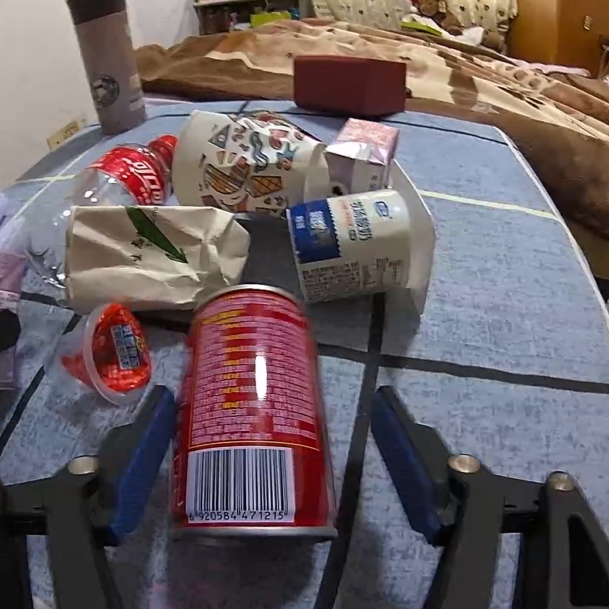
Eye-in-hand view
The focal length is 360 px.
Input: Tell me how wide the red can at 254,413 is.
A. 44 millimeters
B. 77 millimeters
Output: A.
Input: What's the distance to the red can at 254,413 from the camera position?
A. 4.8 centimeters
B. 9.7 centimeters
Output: B.
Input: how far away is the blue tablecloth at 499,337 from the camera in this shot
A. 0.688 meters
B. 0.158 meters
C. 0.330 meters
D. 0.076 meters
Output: B.
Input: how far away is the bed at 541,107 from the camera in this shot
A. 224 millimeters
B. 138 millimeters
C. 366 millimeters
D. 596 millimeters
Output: D.
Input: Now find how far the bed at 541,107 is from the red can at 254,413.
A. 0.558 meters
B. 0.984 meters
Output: B.
